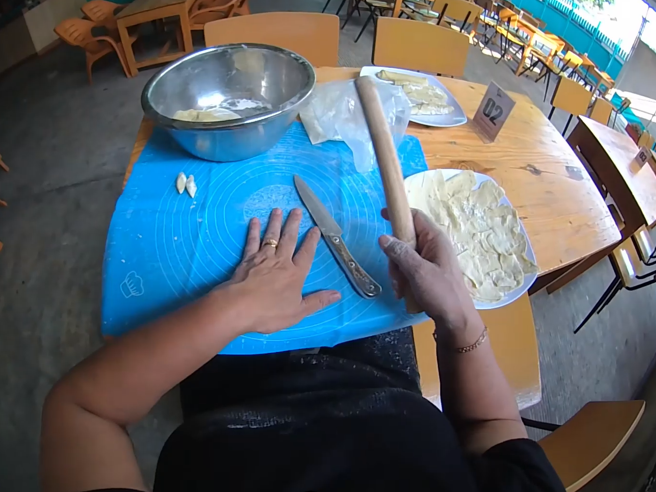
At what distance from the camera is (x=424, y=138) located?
52.6 centimetres

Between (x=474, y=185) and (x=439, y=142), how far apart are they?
4.82 inches

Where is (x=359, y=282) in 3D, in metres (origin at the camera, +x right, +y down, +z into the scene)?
(0.038, 0.044, 0.357)

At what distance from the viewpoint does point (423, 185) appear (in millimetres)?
443

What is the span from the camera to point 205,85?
47.5cm

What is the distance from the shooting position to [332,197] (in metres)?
0.42

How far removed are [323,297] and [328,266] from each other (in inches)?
1.94

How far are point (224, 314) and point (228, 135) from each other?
27.0cm

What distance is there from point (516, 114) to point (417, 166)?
0.52 meters

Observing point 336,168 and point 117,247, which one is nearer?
point 117,247

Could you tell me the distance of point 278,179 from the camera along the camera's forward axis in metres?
0.43

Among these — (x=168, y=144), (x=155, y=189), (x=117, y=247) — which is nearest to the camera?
(x=117, y=247)

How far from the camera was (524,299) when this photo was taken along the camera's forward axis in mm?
734

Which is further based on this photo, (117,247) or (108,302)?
(117,247)

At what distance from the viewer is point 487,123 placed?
0.56 meters

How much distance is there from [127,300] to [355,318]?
28.7cm

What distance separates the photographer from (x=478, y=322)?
27.7cm

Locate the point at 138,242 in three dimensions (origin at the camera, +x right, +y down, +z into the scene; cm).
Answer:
(-25.9, -0.4, 34.6)

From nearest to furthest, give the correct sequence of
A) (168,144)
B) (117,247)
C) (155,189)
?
1. (117,247)
2. (155,189)
3. (168,144)

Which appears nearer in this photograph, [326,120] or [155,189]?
[155,189]

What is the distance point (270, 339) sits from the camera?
0.32 meters

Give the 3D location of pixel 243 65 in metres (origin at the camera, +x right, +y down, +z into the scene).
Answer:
(-0.130, -0.295, 0.405)

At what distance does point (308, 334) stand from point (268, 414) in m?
0.11
